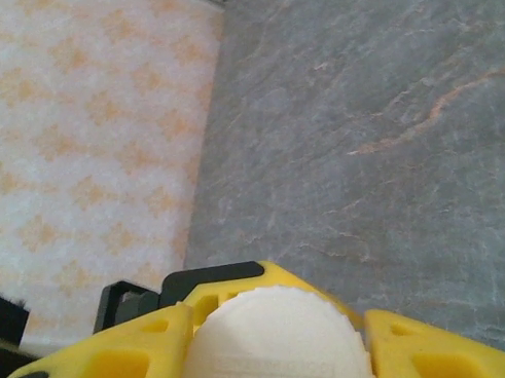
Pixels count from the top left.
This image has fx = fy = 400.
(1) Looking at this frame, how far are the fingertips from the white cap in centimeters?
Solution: 2.1
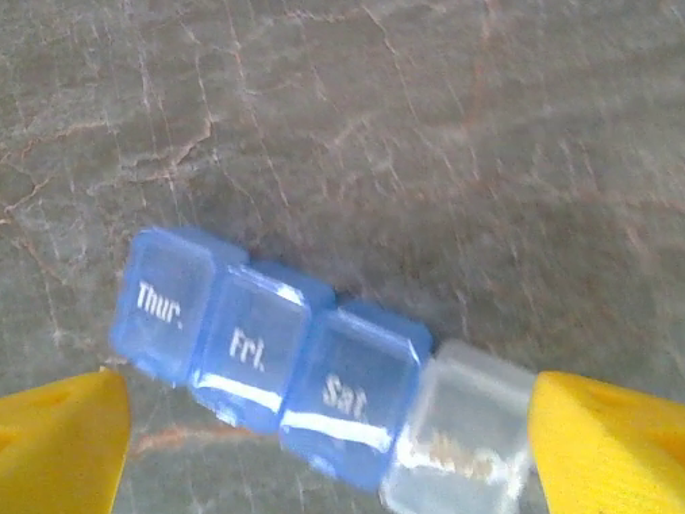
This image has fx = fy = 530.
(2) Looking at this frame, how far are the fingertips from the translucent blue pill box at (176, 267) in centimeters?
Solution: 6.7
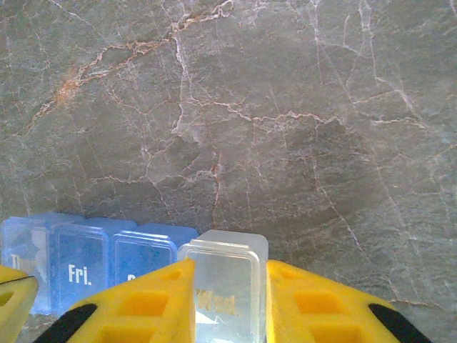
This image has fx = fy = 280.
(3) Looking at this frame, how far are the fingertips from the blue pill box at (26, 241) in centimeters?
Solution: 9.0
